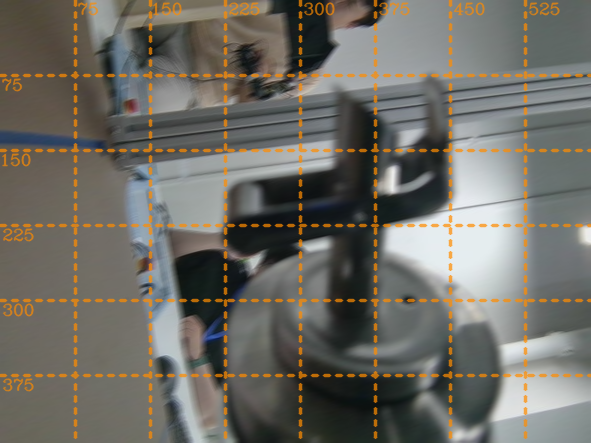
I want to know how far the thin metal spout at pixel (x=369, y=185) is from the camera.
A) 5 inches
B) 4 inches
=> A
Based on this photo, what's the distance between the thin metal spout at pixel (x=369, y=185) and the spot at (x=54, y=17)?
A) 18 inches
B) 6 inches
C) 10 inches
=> A
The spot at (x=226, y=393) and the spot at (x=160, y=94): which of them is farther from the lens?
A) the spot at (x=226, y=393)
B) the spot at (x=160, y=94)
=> B
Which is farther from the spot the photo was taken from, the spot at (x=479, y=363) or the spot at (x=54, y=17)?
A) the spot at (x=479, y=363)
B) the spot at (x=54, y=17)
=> B
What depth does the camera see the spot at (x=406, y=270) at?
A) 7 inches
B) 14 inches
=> A
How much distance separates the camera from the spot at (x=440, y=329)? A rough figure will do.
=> 6 inches
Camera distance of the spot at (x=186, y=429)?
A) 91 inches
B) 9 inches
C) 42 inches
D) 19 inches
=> C
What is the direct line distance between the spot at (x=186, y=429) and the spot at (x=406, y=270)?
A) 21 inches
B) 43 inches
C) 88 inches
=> B
